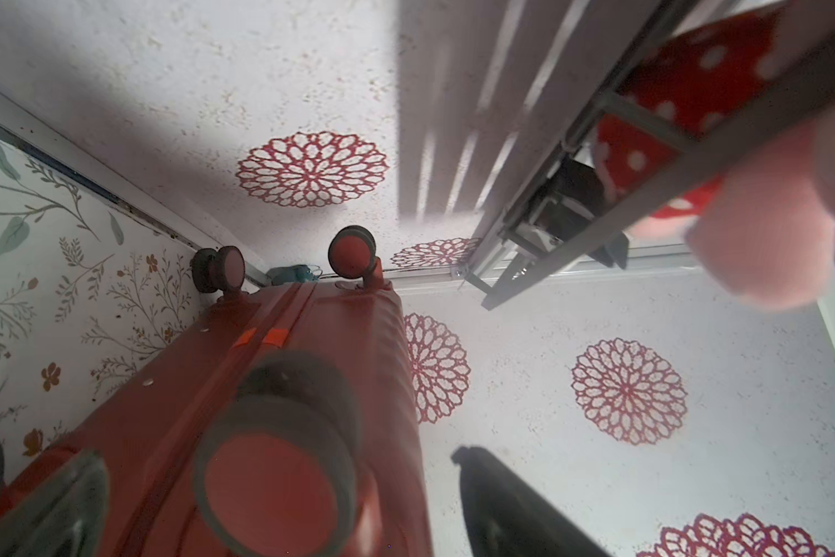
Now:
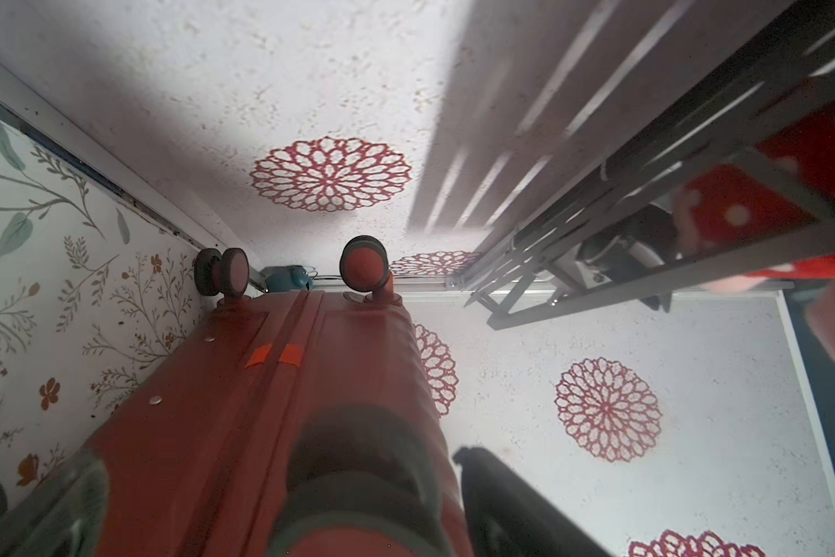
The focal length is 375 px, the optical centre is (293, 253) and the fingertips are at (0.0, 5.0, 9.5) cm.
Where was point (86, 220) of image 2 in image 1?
[80, 223]
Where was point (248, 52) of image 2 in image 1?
[209, 60]
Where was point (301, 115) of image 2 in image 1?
[269, 113]
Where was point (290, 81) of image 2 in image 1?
[252, 82]
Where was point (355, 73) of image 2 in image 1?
[309, 69]
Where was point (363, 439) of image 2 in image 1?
[289, 376]
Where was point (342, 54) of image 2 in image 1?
[293, 53]
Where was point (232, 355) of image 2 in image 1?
[224, 342]
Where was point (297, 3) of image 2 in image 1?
[242, 11]
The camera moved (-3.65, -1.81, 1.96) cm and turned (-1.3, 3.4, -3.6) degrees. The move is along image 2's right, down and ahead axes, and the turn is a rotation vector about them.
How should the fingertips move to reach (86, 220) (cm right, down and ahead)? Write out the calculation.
Same point in image 1: (80, 223)
Lens distortion: small
With the camera's turn undone = (80, 223) rotated by (1.3, -3.4, 3.6) degrees = (52, 199)
Disparity in x = 52 - 86 = -34 px
Pixels from centre = 52 - 293 = -241 px
Depth = (focal length * move right - pixels from centre * move ahead) / disparity = (375 * (-3.65) - (-241) * 1.96) / (-34) = (-1368.75 - (-472.36)) / (-34) = -896.39 / (-34) = 26.4 cm
Right of the camera = (x - centre x) * depth / focal length = (86 - 293) * 26.4 / 375 = -14.6 cm
Down from the camera = (y - centre y) * depth / focal length = (220 - 253) * 26.4 / 375 = -2.3 cm
Offset = (right, down, depth) - fingertips = (-14.6, -2.3, 26.4) - (0.0, 5.0, 9.5) = (-14.6, -7.3, 16.9) cm
Would the fingertips close on that exact spot? no
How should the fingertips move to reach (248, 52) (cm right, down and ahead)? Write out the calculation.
Same point in image 1: (209, 60)
Lens distortion: small
With the camera's turn undone = (209, 60) rotated by (1.3, -3.4, 3.6) degrees = (197, 40)
Disparity in x = 197 - 248 = -51 px
Pixels from centre = 197 - 293 = -96 px
Depth = (focal length * move right - pixels from centre * move ahead) / disparity = (375 * (-3.65) - (-96) * 1.96) / (-51) = (-1368.75 - (-188.16)) / (-51) = -1180.59 / (-51) = 23.1 cm
Right of the camera ~ -2.7 cm
Down from the camera ~ -11.6 cm
Offset = (right, down, depth) - fingertips = (-2.7, -11.6, 23.1) - (0.0, 5.0, 9.5) = (-2.7, -16.6, 13.6) cm
Would the fingertips close on that exact spot? no
